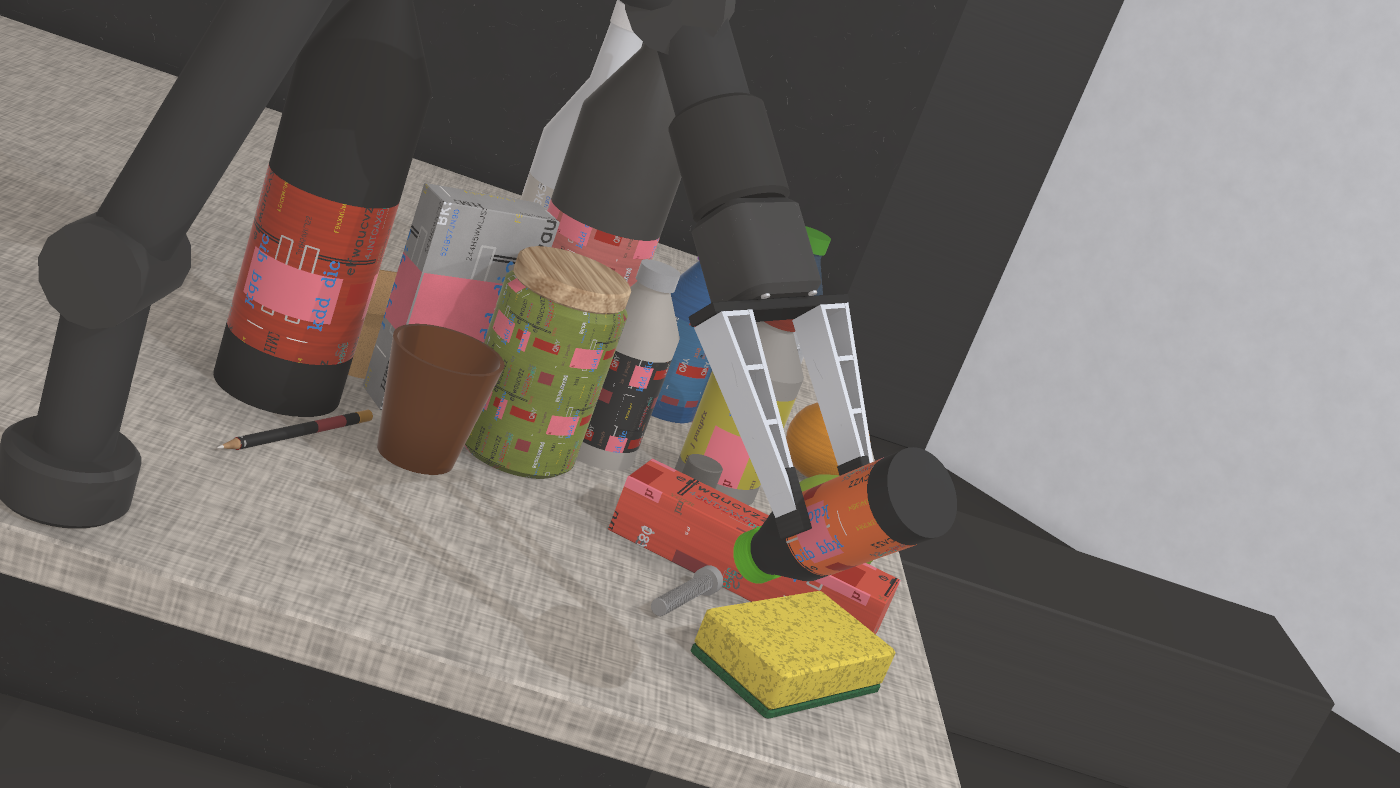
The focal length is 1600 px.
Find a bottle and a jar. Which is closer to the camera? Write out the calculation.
Bottle: pixel (855, 520), depth ≈ 79.4 cm
Jar: pixel (548, 360), depth ≈ 108.2 cm
Compare the depths: 79.4 < 108.2
Answer: bottle
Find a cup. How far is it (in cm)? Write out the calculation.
Pixel: (434, 396)
Edge pixels: (392, 463), (457, 331)
Size in the image = sqrt((457 - 392)^2 + (463 - 331)^2) = 147 px
Actual size ≈ 10.3 cm
Depth = focal length * actual size / size in the image = 1600 * 10.3 / 147 = 112.1 cm
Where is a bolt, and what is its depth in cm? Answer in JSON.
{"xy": [689, 590], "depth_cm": 102.1}
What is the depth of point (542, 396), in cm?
109.2
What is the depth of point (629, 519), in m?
1.084
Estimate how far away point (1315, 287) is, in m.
3.427
